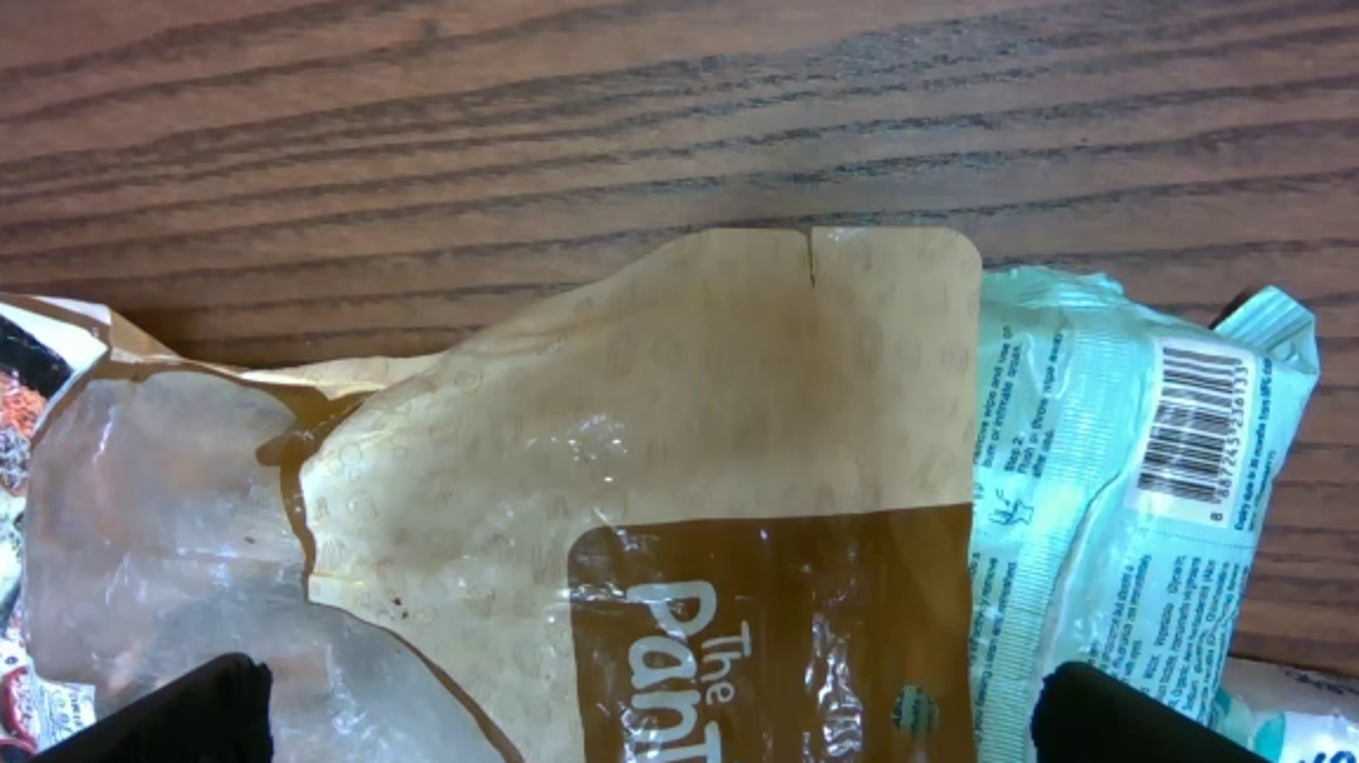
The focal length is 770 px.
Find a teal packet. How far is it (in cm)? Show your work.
Pixel: (1143, 406)
Opposite edges: (970, 554), (1248, 567)
Size in pixels = sqrt((1248 - 970)**2 + (567 - 554)**2) = 278 px
Physical size ~ 4.3 cm
Depth = focal length * physical size / size in pixels = 770 * 4.3 / 278 = 11.9 cm
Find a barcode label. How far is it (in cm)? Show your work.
Pixel: (1185, 491)
Opposite edges: (1180, 519), (1210, 343)
Size in pixels = sqrt((1210 - 1180)**2 + (519 - 343)**2) = 179 px
Physical size ~ 2.9 cm
Depth = focal length * physical size / size in pixels = 770 * 2.9 / 179 = 12.5 cm
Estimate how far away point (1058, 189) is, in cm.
14.0
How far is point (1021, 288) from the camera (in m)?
0.133
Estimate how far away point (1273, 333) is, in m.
0.129
